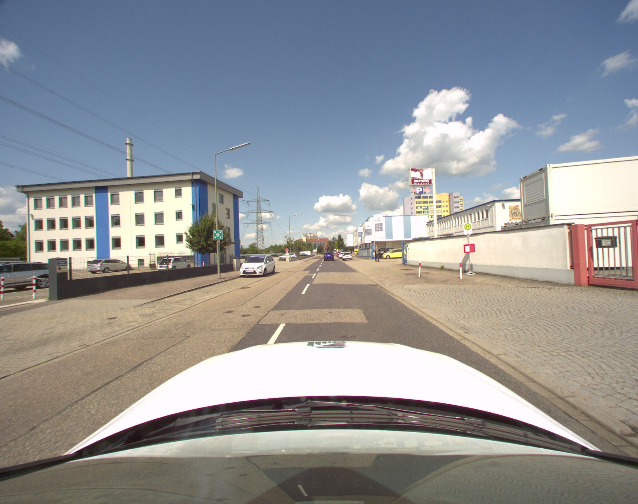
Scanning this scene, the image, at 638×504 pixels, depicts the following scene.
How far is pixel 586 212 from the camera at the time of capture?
40.9 ft

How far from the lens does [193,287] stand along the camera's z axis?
12.5m

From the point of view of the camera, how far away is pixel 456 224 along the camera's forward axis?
154 ft

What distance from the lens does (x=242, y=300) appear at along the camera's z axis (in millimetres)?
8688

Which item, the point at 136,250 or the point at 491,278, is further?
the point at 136,250

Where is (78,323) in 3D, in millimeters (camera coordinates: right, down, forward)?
(-6452, 1899, 6281)

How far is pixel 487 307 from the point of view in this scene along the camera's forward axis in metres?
6.17

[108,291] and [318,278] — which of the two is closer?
[108,291]

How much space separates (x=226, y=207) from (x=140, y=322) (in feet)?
115

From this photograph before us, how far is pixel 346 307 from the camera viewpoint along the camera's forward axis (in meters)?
6.84

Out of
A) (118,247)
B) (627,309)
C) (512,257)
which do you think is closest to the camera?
(627,309)

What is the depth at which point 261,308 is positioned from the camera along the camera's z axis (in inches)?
278

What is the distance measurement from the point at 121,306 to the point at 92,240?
1386 inches

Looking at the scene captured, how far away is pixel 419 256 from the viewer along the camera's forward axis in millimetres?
18024

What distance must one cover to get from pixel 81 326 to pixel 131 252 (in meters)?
33.0

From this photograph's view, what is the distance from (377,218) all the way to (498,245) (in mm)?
26857

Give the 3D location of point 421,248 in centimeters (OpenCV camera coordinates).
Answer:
(726, -12, 1772)

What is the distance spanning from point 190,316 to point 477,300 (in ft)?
26.7

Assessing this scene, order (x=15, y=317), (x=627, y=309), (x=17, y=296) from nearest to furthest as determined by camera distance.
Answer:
(x=627, y=309)
(x=15, y=317)
(x=17, y=296)

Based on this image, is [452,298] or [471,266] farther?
[471,266]

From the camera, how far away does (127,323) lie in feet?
20.4

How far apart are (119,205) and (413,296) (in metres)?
40.1

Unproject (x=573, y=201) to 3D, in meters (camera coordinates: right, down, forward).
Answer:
(13.21, -2.58, 12.61)
